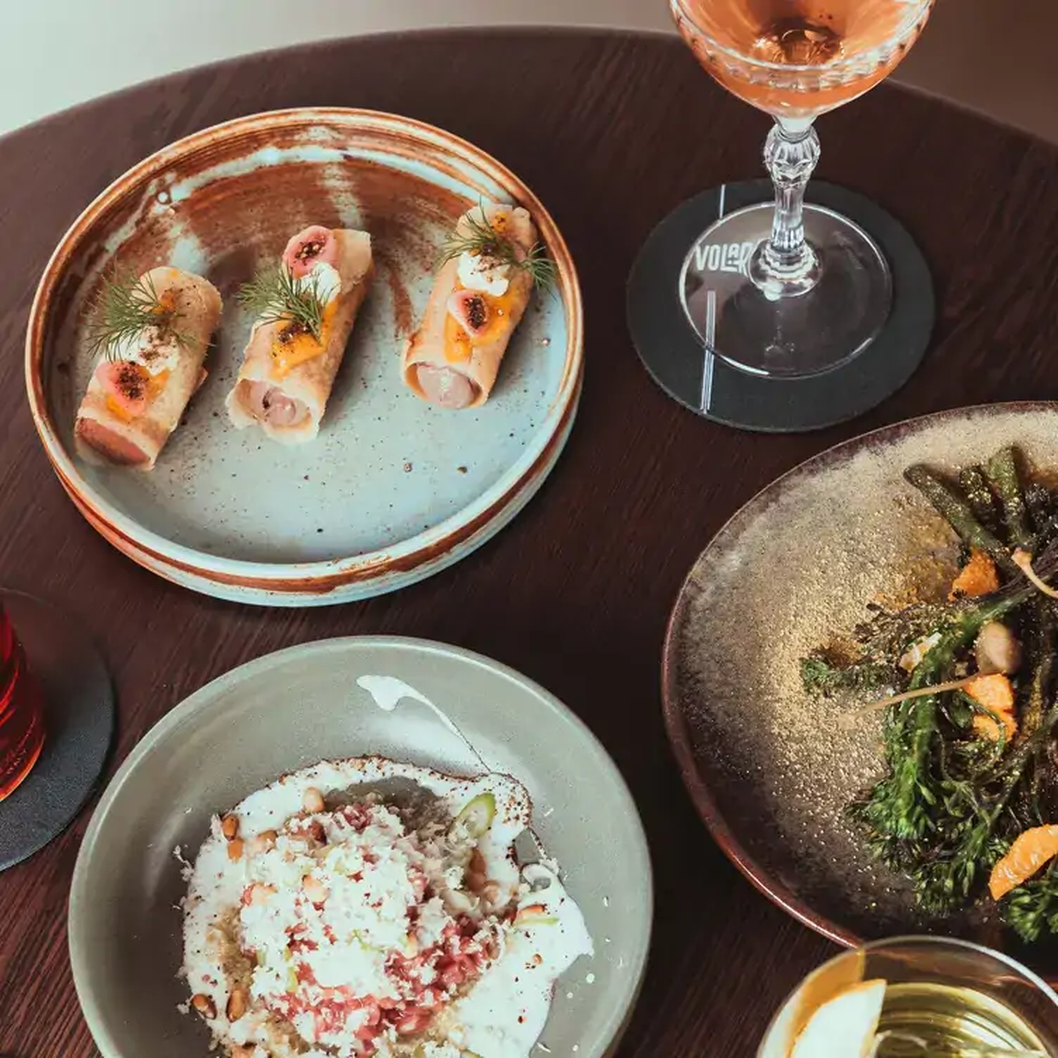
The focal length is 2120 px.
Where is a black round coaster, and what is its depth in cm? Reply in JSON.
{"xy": [763, 391], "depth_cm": 69.8}
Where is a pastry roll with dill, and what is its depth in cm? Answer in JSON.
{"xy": [300, 332], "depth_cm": 70.2}
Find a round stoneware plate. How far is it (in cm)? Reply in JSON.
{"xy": [373, 426], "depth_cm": 71.0}
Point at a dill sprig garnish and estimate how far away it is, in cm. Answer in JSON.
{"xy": [500, 251], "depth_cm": 70.1}
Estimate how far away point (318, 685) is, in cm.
64.6
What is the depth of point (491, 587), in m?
0.680
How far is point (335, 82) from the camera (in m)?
0.755
